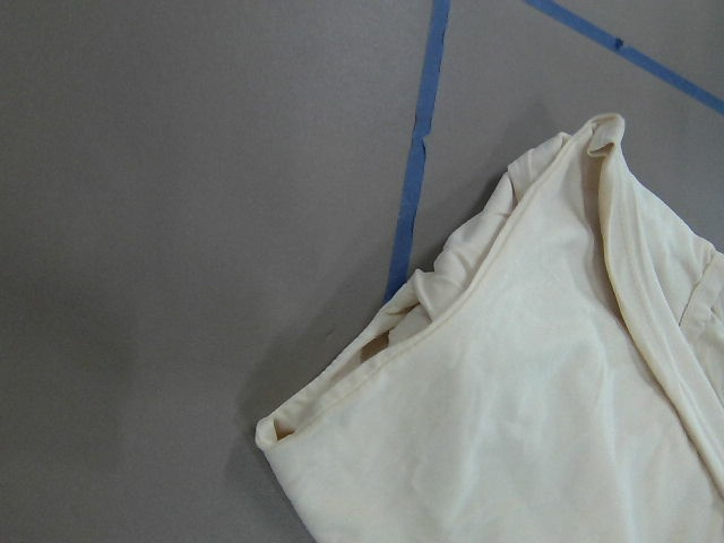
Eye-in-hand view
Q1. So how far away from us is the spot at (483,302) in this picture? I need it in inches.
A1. The camera is 8.3 in from the spot at (483,302).

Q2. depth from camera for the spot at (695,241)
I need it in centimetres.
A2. Close to 33.9 cm.

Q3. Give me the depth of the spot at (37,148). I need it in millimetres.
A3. The camera is 182 mm from the spot at (37,148).

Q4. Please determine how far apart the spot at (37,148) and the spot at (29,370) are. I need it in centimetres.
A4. Just about 7.6 cm.

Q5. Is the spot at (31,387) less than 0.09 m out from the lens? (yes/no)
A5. no

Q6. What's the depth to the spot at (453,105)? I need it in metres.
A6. Somewhere near 0.264 m.

